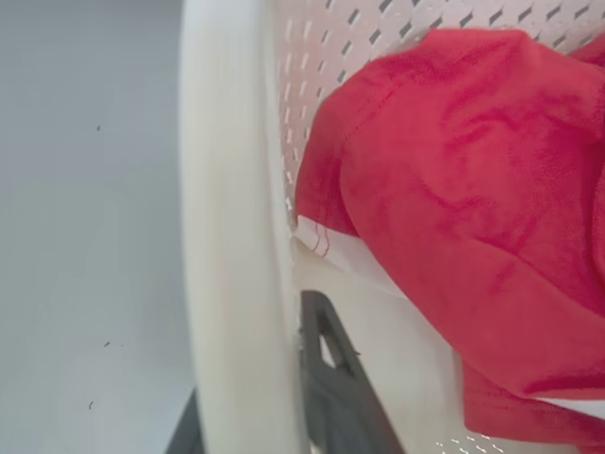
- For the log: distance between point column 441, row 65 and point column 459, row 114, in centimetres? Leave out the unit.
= 2.2
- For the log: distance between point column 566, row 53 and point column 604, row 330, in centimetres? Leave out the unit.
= 12.4
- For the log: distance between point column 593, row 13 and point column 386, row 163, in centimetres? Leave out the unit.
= 10.6
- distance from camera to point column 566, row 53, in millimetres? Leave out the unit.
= 219
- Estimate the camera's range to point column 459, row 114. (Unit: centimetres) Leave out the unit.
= 20.8
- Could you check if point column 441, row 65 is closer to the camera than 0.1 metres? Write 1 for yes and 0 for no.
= 0
